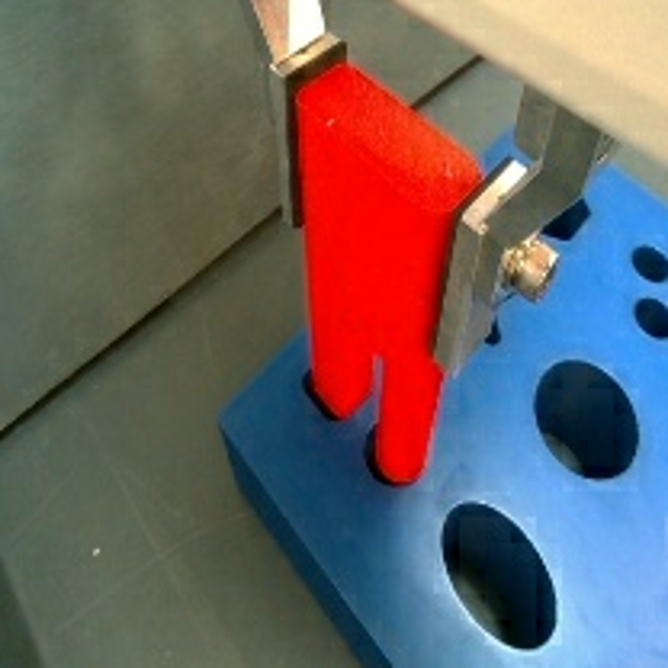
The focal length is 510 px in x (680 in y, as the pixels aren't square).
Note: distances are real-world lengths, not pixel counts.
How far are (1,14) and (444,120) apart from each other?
0.267 meters

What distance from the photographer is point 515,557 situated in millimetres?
192

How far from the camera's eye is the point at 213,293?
29.6cm

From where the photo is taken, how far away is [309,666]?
20.4 cm

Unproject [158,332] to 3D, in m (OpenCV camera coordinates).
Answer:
(-0.098, 0.000, 0.283)

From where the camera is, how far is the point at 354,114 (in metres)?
0.126

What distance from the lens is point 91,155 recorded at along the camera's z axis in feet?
0.862

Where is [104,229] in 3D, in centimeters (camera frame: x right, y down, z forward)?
(-12.0, -4.1, 26.8)

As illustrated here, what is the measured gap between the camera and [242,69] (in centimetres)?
30.0

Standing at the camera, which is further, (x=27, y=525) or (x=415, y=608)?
(x=27, y=525)

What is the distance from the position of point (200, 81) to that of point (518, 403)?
0.214 meters

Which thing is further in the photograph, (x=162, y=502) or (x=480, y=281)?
(x=162, y=502)

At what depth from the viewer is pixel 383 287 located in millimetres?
134

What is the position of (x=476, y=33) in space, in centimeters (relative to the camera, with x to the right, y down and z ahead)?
(2.2, -3.5, 7.8)

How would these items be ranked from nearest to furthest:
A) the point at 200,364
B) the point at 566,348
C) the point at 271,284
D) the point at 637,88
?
the point at 637,88 → the point at 566,348 → the point at 200,364 → the point at 271,284

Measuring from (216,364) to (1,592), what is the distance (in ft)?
0.401

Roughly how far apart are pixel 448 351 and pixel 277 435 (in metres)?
0.093

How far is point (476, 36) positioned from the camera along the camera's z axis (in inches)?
3.08

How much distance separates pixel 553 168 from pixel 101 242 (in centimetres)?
23.7

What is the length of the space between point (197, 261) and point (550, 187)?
23.0cm

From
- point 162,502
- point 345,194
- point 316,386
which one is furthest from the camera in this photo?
point 162,502

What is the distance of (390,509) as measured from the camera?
0.185m

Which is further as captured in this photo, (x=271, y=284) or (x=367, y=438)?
(x=271, y=284)
